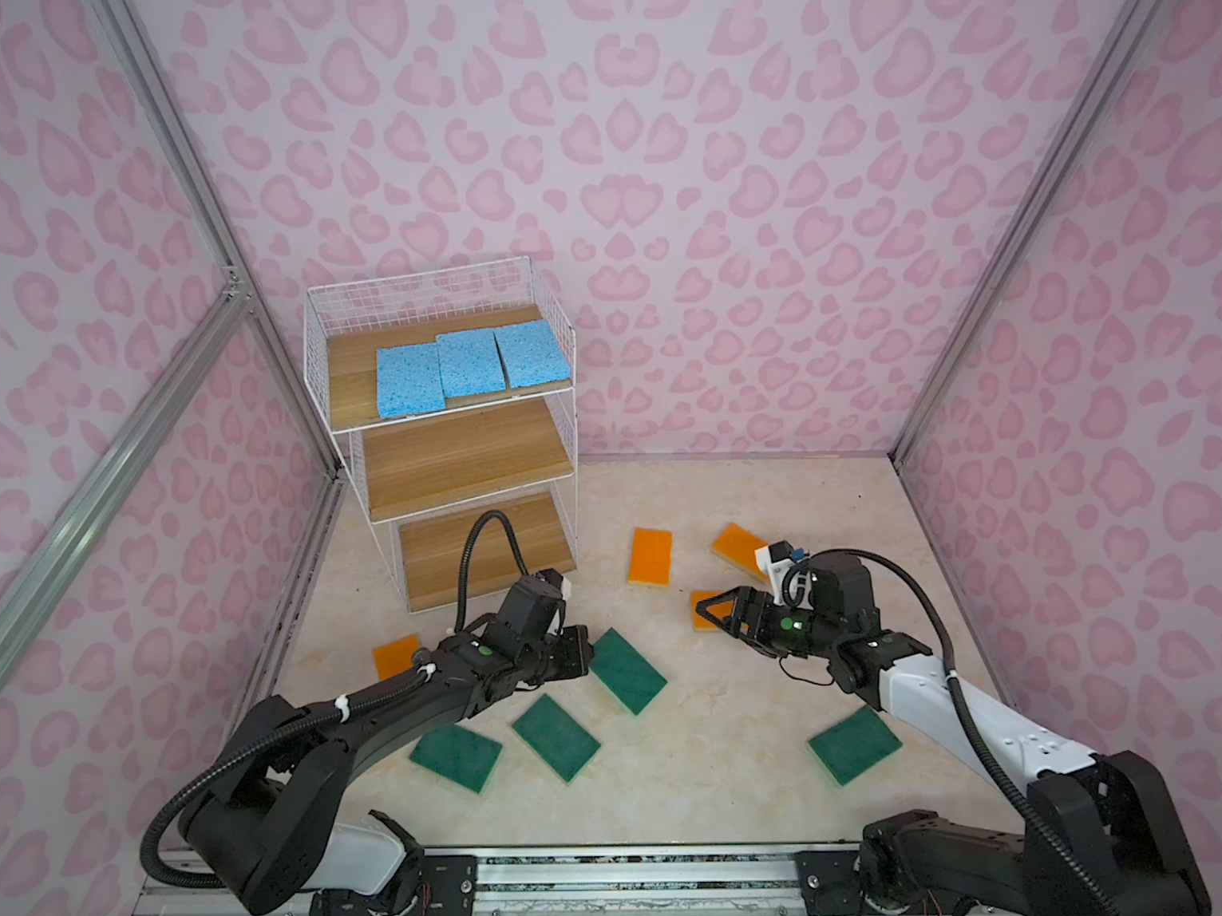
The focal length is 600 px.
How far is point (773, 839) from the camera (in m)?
0.790
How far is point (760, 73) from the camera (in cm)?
77.2
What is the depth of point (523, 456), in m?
0.892
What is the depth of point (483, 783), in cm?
82.3
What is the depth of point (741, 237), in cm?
93.3
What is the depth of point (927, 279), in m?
0.978
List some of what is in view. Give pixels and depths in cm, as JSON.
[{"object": "orange sponge near shelf", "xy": [650, 551], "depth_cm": 107.3}]
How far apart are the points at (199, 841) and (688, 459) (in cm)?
100.6
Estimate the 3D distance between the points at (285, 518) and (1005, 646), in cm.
127.7
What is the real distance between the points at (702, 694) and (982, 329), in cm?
76.9
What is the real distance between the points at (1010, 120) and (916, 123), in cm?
12.2
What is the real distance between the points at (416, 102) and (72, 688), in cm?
82.6
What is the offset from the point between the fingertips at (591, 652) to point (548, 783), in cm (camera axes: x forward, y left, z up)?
-3.8, 6.1, -17.4
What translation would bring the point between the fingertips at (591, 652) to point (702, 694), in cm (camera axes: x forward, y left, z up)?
4.1, -17.0, -7.5
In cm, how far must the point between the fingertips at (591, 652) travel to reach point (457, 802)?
27.3
